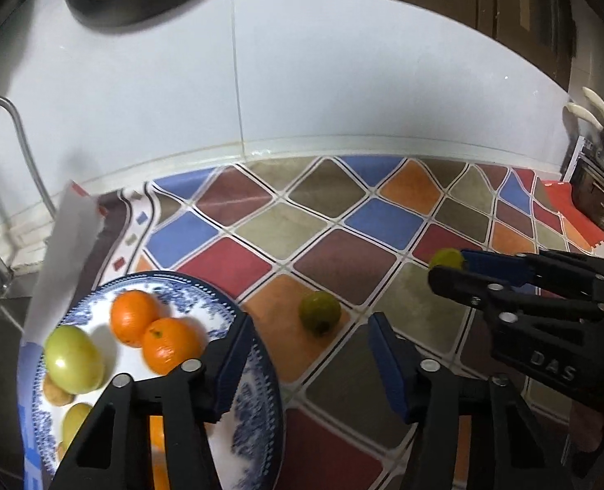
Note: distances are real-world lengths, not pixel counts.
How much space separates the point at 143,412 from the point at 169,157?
0.934ft

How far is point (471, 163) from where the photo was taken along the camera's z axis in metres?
0.298

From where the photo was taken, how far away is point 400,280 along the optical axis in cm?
19.7

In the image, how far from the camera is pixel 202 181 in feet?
0.860

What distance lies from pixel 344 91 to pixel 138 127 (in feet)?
0.797

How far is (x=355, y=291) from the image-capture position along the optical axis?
0.191m

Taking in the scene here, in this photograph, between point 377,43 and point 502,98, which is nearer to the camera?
point 377,43

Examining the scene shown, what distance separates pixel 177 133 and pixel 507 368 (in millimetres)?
393

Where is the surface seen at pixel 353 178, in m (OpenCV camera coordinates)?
(0.059, -0.078, 0.285)

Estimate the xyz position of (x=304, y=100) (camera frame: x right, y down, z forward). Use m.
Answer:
(0.002, -0.162, 0.252)

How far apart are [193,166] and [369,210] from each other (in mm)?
208

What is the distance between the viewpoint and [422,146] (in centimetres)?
30.4

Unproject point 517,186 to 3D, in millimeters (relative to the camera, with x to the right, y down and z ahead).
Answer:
(370, -106, 310)

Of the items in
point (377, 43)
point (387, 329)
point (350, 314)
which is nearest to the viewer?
point (387, 329)

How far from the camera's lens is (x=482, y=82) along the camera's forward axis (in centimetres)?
23.8

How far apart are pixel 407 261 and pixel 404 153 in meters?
0.161

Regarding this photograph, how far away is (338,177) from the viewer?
283 millimetres

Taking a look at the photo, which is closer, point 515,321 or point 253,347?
point 515,321

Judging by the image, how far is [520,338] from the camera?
0.060m

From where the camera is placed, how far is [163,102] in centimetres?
21.8

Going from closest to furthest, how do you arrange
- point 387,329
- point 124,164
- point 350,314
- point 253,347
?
point 387,329 → point 253,347 → point 350,314 → point 124,164

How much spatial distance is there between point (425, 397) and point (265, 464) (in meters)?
0.090

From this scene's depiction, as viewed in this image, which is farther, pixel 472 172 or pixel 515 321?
pixel 472 172
